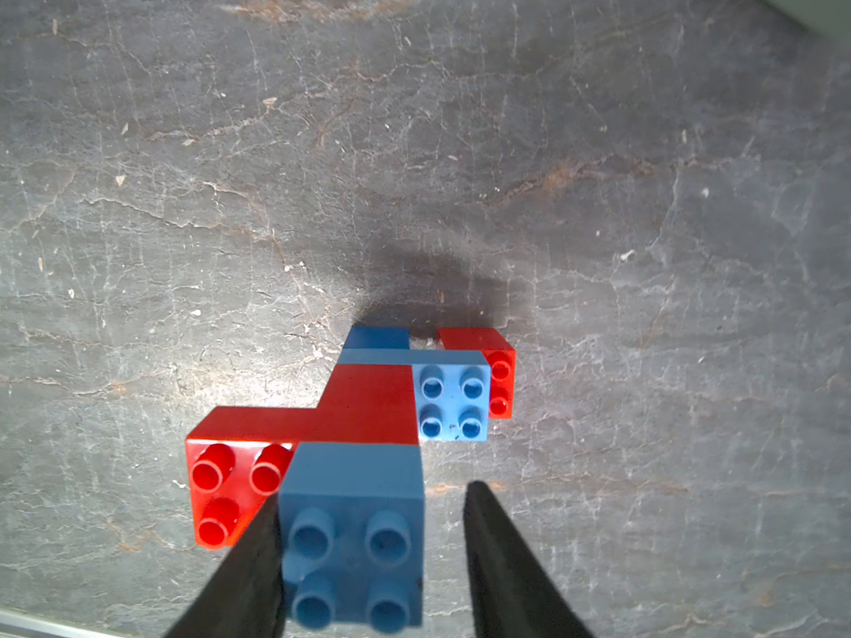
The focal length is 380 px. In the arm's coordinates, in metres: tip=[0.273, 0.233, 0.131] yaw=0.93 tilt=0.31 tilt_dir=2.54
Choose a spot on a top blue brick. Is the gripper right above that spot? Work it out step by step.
Top blue brick: at (350, 477)
Going straight down, the gripper lands at: (376, 522)
Gap right in the picture ≈ -0.005 m
Gap up in the picture ≈ 0.019 m
Picture right, in the arm's axes = (cos(yaw), sin(yaw)) = (cos(0.93), sin(0.93)) = (0.598, 0.802)
Picture up, in the arm's axes = (-sin(yaw), cos(yaw)) = (-0.802, 0.598)
Move = gap right × picture right + gap up × picture up = -0.005 × (0.598, 0.802) + 0.019 × (-0.802, 0.598) = (-0.018, 0.007) m
Goal = tip + move = (0.273, 0.233) + (-0.018, 0.007) = (0.255, 0.240) m
Distance to move = √((-0.018)² + 0.007²) = 0.019 m
Lined up (within 0.02 m)? 0.019 < 0.02, so yes
